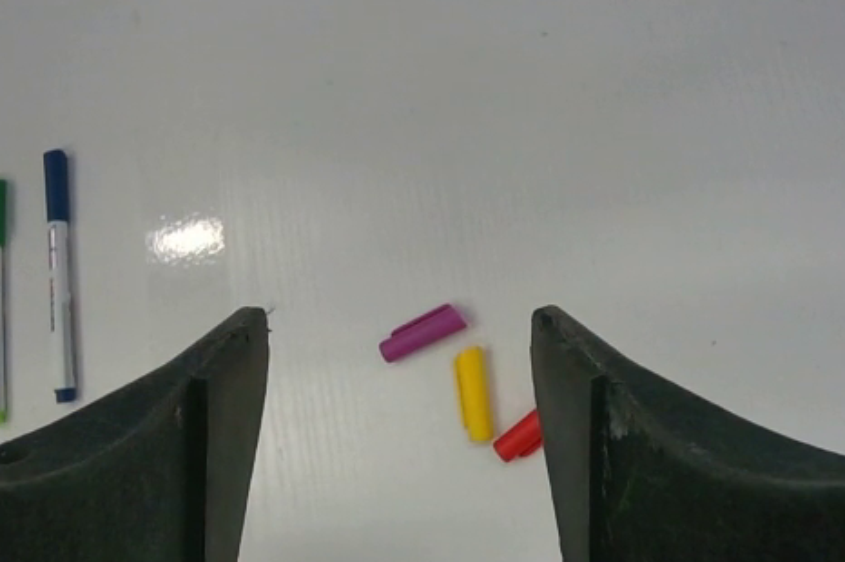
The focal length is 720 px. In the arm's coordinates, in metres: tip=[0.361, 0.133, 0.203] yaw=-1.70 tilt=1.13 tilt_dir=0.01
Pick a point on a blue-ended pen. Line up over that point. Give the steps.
Blue-ended pen: at (55, 160)
Spot straight below the gripper: (518, 366)
Gap right in the image ≈ -0.254 m
Gap up in the image ≈ 0.119 m
Image right, in the arm's axes = (cos(yaw), sin(yaw)) = (cos(-1.70), sin(-1.70)) = (-0.129, -0.992)
Image up, in the arm's axes = (-sin(yaw), cos(yaw)) = (0.992, -0.129)
Move = gap right · image right + gap up · image up = -0.254 · (-0.129, -0.992) + 0.119 · (0.992, -0.129) = (0.151, 0.237) m
Goal = tip + move = (0.361, 0.133) + (0.151, 0.237) = (0.512, 0.370) m
Distance to move = √(0.151² + 0.237²) = 0.281 m
Lined up already (within 0.02 m)? 0.281 ≥ 0.02, so no
